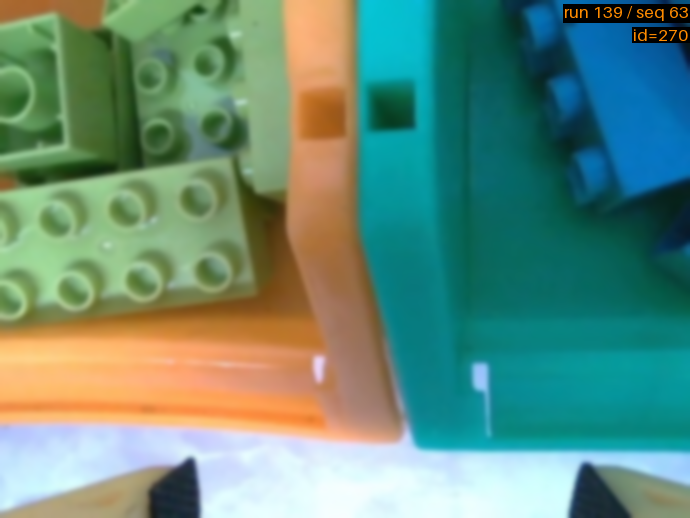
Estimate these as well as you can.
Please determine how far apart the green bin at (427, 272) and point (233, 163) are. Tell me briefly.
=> About 6.6 centimetres apart.
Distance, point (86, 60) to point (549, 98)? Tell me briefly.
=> ~10.8 centimetres
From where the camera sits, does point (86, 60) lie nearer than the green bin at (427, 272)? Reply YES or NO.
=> NO
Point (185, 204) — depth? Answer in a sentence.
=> It's about 13.8 centimetres away.
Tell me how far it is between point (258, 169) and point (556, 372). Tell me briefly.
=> Estimated: 7.4 centimetres.
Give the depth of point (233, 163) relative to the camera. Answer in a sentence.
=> That's 13.8 centimetres.
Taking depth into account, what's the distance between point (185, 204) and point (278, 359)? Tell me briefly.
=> 4.2 centimetres or so.
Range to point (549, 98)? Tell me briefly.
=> 13.4 centimetres or so.
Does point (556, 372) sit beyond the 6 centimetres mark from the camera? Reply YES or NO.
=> YES
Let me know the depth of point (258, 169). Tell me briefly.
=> 13.5 centimetres, roughly.
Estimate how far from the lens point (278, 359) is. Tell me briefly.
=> Maybe 12.3 centimetres.
